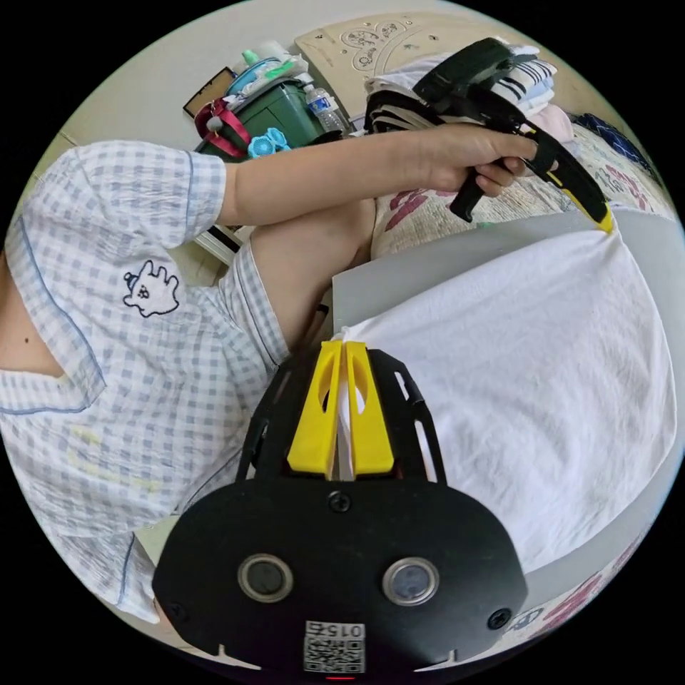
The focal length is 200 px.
### What's the camera's distance to pixel [342, 522]?
About 39 millimeters.

### Distance, pixel [386, 490] to pixel [358, 522]?
About 12 millimeters.

### Camera distance of pixel [358, 522]?
About 39 millimeters.

### What's the as-the-crow-flies distance from pixel [299, 474] to pixel [239, 506]?
About 23 millimeters.

### From this vantage point, how far off is pixel [282, 472]?
About 57 millimeters.

### Let me know the depth of pixel [239, 506].
About 41 millimeters.

### Pixel [374, 525] is how far from the camera?
About 39 millimeters.

### please estimate depth for pixel [299, 474]
About 58 millimeters.

